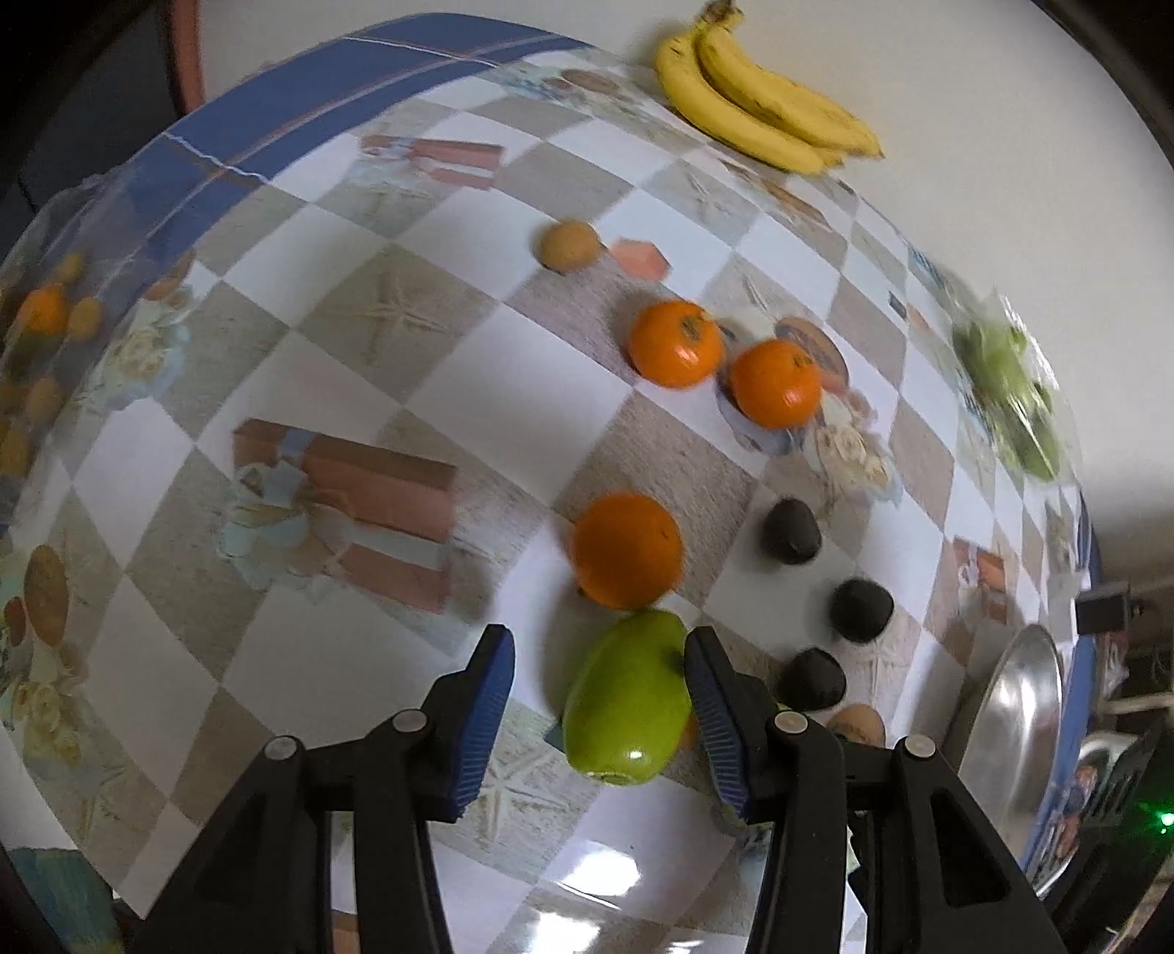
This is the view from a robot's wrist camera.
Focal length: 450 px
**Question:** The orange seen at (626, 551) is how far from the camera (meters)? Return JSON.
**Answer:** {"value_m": 0.129}

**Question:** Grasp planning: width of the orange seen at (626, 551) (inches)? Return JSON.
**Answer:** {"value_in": 1.4}

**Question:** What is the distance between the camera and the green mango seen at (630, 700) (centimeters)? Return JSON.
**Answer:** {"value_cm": 11.7}

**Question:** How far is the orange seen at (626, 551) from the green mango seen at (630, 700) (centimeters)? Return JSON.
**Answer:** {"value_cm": 4.2}

